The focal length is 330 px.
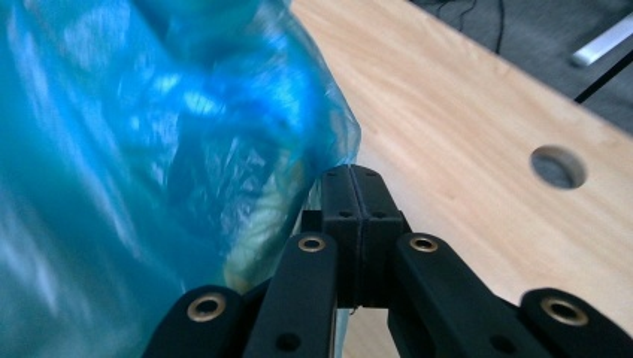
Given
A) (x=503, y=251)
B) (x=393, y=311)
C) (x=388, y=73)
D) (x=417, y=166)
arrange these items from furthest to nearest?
1. (x=388, y=73)
2. (x=417, y=166)
3. (x=503, y=251)
4. (x=393, y=311)

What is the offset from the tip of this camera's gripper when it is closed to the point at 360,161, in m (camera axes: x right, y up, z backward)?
(0.035, 0.023, -0.206)

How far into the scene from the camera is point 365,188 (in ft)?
0.324

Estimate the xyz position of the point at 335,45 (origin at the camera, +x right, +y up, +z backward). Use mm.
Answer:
(24, 166, -404)

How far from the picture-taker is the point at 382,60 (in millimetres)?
389

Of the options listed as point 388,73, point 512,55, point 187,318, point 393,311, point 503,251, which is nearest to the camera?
point 187,318

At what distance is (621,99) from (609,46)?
9.16 inches

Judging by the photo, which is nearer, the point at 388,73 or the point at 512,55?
the point at 388,73

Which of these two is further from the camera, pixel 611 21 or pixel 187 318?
pixel 611 21

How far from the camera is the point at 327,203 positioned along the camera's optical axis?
0.088 metres

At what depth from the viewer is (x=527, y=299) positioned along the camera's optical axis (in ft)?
0.188

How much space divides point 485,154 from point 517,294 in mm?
133

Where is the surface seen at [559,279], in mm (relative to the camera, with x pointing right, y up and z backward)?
(195, -81, -258)

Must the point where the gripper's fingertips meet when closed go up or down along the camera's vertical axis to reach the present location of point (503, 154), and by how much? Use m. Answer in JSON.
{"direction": "up", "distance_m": 0.030}

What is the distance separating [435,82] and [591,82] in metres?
1.205

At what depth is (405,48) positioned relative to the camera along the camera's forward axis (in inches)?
15.64

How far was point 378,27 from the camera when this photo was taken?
1.375 ft

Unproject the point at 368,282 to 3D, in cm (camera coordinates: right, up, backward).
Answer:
(1.3, -2.6, -8.2)

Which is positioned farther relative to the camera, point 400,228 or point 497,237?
point 497,237

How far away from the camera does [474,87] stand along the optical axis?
36.3cm

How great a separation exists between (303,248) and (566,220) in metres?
0.307

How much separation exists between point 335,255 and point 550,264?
0.276m

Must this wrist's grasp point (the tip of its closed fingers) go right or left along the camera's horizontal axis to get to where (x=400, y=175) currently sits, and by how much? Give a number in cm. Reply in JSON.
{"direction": "right", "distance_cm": 7.2}

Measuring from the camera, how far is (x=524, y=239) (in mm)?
275

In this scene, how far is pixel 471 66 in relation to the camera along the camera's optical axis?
0.379 m

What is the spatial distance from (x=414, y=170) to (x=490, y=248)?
93 millimetres

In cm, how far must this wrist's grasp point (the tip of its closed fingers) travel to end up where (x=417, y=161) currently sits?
22.4
